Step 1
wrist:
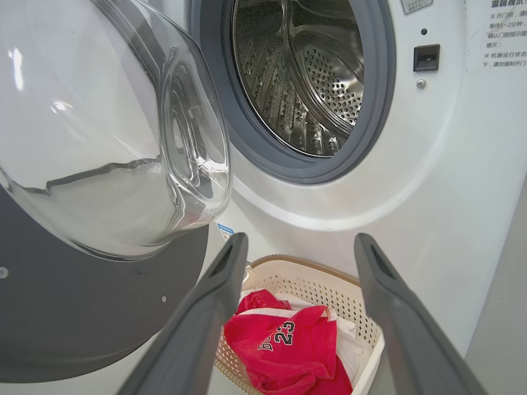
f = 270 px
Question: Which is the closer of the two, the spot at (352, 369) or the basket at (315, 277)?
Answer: the spot at (352, 369)

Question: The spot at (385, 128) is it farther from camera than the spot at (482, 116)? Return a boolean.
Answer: true

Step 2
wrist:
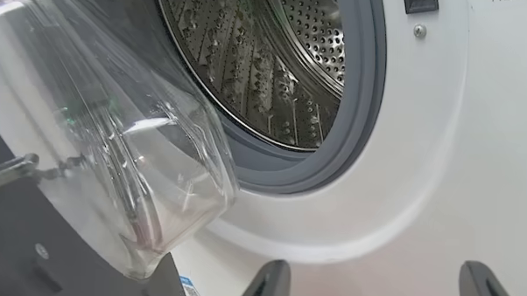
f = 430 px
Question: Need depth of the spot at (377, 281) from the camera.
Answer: around 16 inches

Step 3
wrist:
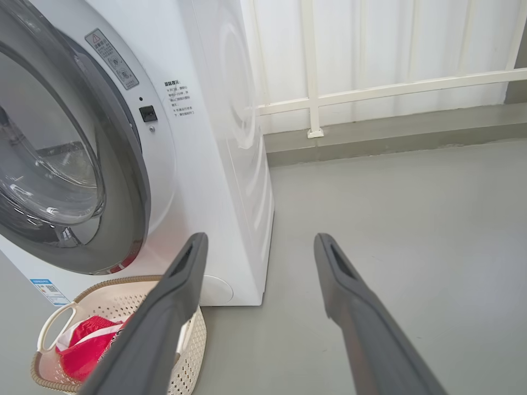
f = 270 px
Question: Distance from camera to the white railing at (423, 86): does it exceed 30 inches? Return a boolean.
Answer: true

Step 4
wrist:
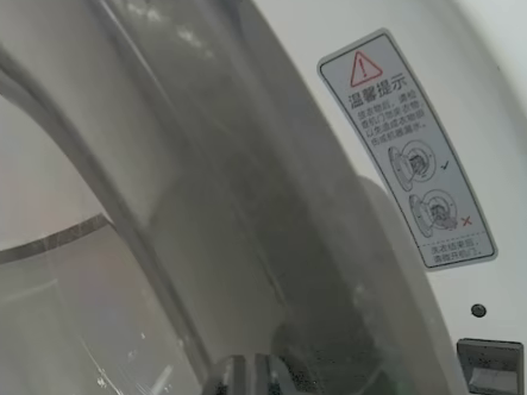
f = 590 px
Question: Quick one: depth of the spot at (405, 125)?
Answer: around 8 inches

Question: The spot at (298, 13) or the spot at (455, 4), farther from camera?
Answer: the spot at (298, 13)

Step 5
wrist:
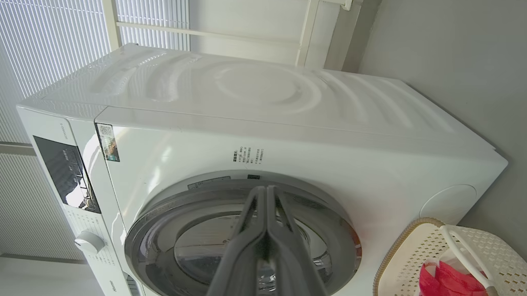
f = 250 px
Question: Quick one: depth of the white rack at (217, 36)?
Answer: around 47 inches

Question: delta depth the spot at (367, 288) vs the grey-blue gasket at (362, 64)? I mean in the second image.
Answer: around 4 inches

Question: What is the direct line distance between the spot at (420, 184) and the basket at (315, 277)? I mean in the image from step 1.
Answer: around 12 inches

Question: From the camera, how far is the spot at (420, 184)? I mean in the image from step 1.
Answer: around 11 inches

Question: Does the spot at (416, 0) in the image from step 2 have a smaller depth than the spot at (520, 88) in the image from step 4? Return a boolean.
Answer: false

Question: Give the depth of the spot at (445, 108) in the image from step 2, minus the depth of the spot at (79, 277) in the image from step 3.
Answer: -13 inches

